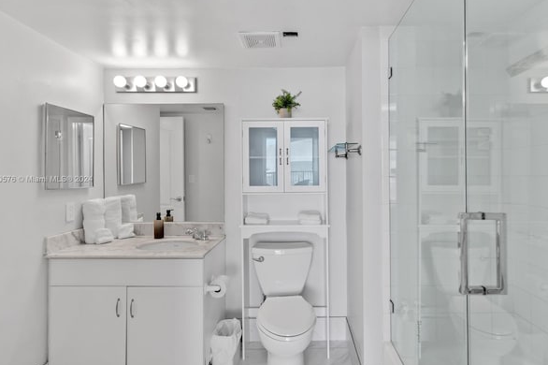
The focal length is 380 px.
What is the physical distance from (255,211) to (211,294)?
874 mm

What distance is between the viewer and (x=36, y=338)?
2.36 metres

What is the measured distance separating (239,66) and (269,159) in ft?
2.74

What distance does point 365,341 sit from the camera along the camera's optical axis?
2331 millimetres

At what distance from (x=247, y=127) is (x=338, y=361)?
1892 mm

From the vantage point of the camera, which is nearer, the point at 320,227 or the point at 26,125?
the point at 26,125

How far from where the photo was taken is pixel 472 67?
4.08ft

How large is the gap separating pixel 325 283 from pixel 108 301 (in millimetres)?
1657

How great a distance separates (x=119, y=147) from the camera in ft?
10.4

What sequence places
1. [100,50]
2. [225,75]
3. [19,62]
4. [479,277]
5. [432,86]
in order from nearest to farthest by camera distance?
[479,277]
[432,86]
[19,62]
[100,50]
[225,75]

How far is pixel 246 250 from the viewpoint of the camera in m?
3.21

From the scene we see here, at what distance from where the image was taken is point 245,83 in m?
3.16

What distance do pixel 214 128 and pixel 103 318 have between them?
1.61m

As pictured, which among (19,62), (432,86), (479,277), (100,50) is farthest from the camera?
(100,50)

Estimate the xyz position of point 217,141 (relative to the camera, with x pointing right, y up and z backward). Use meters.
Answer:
(-0.47, 0.34, -3.13)

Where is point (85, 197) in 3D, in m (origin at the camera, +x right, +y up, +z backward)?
(-1.44, -0.11, -2.88)

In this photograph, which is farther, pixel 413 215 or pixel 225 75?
pixel 225 75

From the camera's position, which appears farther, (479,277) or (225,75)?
(225,75)

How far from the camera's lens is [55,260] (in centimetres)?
243

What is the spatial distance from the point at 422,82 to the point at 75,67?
239 centimetres

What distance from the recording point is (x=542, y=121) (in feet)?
3.42

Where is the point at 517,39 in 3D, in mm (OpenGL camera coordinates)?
(710, 416, -1102)

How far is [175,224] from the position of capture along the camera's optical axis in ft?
10.3
